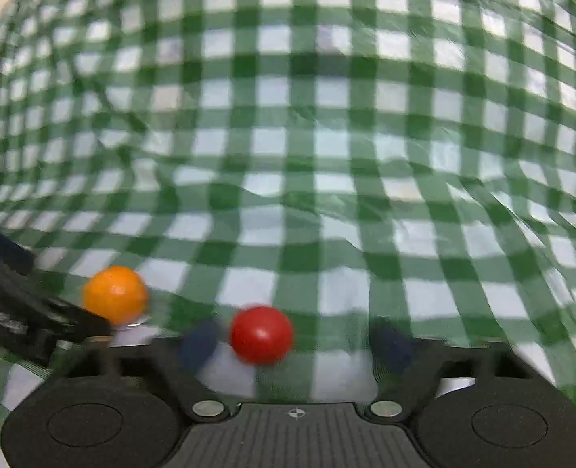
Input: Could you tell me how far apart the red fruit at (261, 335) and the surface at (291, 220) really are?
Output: They're about 4.3 inches apart.
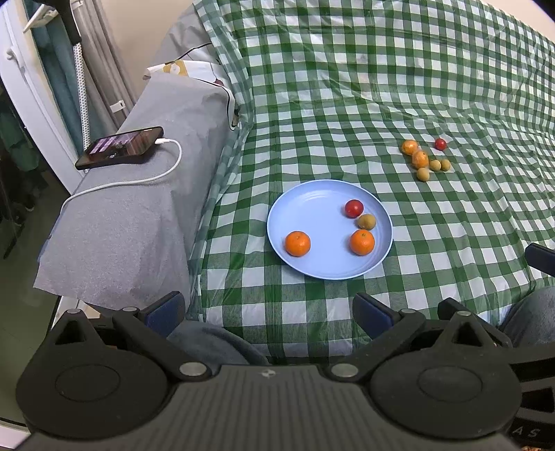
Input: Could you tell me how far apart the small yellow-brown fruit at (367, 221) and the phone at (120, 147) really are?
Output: They're about 15.8 inches apart.
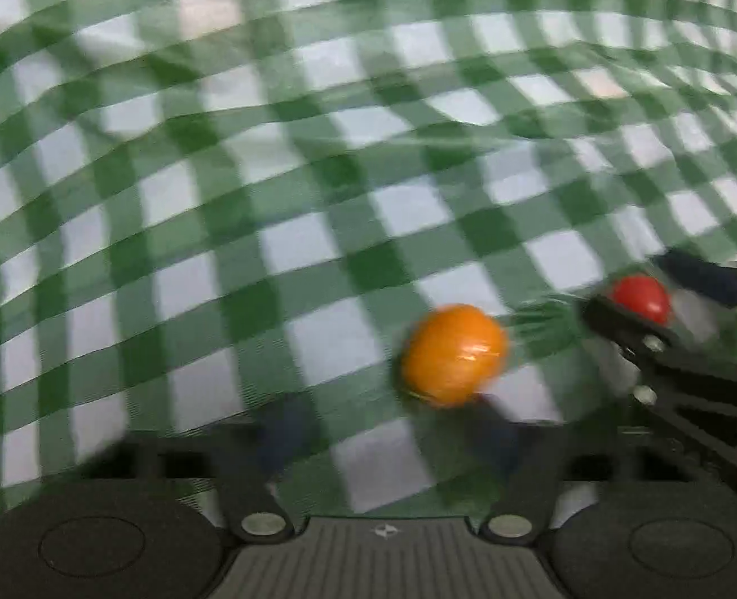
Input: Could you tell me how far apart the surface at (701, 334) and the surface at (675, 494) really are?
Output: They're about 6.2 inches apart.
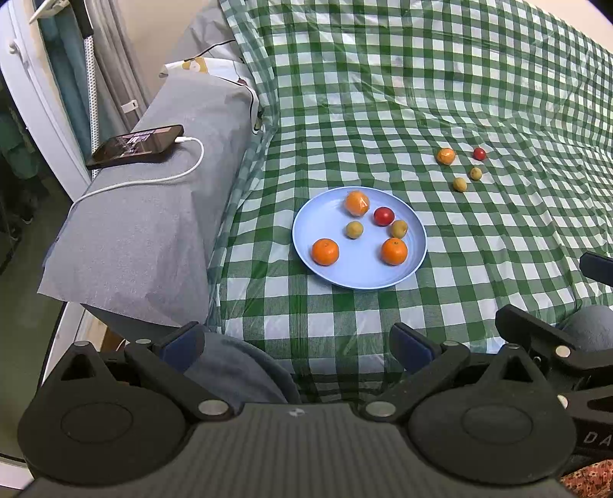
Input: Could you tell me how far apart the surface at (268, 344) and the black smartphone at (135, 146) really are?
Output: They're about 12.8 inches apart.
